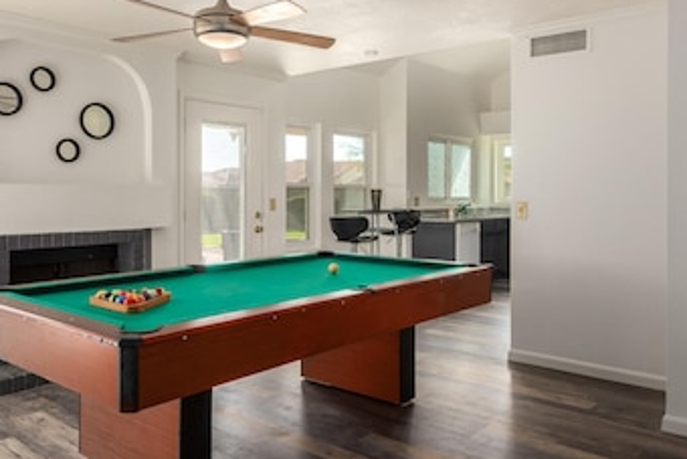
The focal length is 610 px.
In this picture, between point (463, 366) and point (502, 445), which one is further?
point (463, 366)

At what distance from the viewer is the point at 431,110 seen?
28.8 feet

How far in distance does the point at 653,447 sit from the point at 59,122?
4280 millimetres

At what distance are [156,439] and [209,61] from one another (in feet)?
12.0

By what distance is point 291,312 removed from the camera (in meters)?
2.29

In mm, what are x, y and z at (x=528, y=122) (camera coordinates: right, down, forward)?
(1319, -777, 4359)

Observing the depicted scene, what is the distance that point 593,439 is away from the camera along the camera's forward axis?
316 cm

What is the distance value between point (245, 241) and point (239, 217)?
0.80 feet

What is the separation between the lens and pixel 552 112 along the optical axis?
13.9 feet

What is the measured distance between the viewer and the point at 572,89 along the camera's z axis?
4148 millimetres

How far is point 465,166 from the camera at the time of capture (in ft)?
31.8

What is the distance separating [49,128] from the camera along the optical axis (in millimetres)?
4367

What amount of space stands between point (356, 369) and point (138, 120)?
8.95ft

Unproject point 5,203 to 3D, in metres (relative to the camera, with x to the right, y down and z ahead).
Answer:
(-2.25, -0.18, 3.96)

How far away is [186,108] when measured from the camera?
5328 mm

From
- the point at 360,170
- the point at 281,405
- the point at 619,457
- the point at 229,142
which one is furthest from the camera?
the point at 360,170

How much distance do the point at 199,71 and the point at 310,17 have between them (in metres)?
1.67

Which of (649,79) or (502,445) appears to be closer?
(502,445)

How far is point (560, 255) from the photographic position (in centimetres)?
431

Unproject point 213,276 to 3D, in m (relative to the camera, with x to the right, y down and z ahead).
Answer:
(-0.73, 0.25, 3.39)

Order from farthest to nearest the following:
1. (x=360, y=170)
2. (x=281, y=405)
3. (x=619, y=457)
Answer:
(x=360, y=170) → (x=281, y=405) → (x=619, y=457)

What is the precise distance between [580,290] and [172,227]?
3.19 meters
